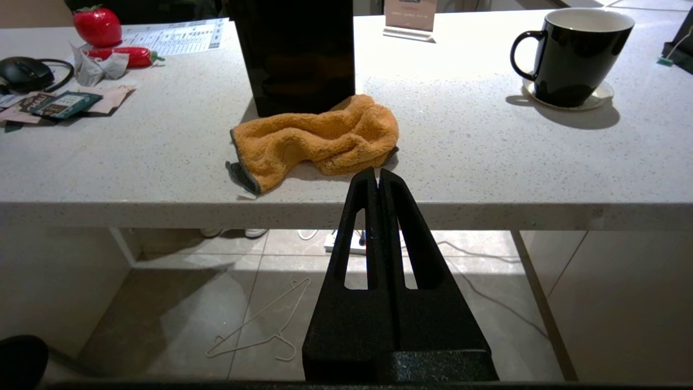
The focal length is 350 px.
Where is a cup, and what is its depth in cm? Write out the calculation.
Pixel: (583, 34)
Opposite edges: (540, 30), (607, 72)
Span in the image = sqrt((607 - 540)**2 + (72 - 30)**2) = 79 px
Real span ~ 9.2 cm
Distance = focal length * real span / span in the image = 350 * 9.2 / 79 = 40.8 cm
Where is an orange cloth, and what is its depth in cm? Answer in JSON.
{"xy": [345, 137], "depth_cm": 35.3}
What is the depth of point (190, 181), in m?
0.363
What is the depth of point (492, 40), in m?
0.636
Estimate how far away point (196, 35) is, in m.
0.725
